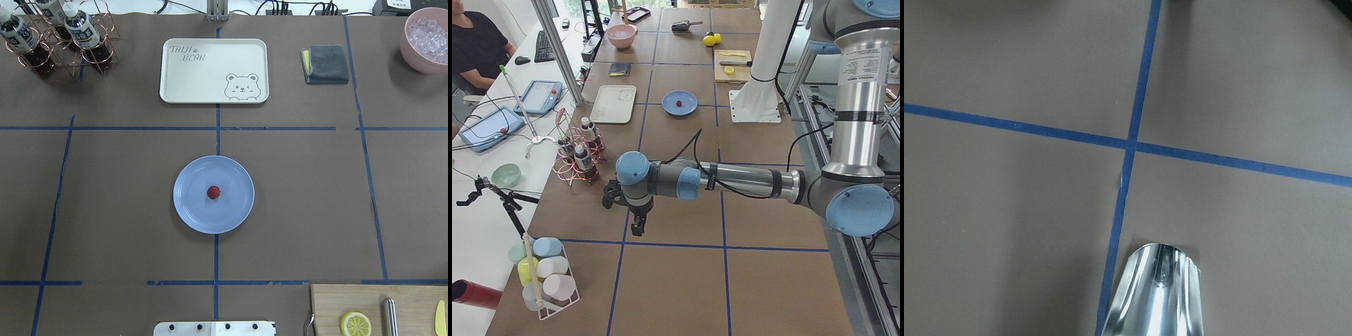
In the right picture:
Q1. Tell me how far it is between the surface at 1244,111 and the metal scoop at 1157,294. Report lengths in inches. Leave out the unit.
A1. 8.2

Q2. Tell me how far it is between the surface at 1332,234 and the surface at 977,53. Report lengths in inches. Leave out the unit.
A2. 16.5

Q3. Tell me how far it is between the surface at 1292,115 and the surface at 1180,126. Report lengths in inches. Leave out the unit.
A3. 4.6

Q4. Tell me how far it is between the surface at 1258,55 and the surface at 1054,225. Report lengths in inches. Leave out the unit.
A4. 11.0

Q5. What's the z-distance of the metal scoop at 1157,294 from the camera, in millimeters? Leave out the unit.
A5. 323

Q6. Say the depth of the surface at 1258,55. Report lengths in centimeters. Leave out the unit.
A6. 33.9

